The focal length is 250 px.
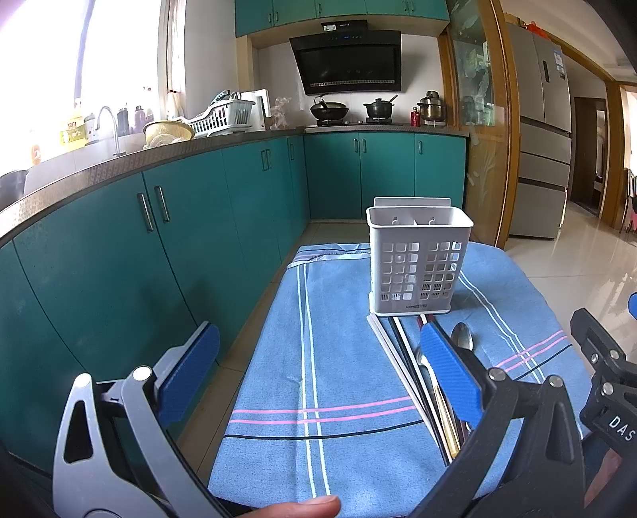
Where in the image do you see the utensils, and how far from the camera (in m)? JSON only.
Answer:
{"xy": [402, 370], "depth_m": 0.268}

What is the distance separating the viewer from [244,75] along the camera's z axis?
1585 millimetres

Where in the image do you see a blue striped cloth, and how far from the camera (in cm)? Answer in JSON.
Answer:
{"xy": [338, 359], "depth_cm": 29.8}

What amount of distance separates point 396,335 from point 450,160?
1.71 metres

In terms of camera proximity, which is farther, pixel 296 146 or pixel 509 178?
pixel 296 146

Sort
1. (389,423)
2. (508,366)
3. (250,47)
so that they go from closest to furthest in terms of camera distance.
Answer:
1. (389,423)
2. (508,366)
3. (250,47)

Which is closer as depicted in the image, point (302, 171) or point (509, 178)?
point (509, 178)

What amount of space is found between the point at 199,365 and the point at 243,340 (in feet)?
3.01

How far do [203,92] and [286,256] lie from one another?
124.6 centimetres

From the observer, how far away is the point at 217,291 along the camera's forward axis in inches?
31.02

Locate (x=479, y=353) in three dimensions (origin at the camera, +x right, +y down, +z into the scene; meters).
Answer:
(0.224, 0.138, 0.265)

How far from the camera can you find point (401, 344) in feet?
1.01

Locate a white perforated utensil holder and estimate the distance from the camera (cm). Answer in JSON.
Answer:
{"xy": [417, 263], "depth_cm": 30.9}

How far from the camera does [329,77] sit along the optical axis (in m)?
1.73

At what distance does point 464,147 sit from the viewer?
1.48m

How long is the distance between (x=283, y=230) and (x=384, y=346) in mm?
1165

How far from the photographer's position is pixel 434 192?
1.70 m

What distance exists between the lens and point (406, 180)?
1.71m

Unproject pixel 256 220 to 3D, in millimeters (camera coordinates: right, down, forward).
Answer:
(-276, -147, 1072)

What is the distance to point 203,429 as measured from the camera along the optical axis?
1.835ft
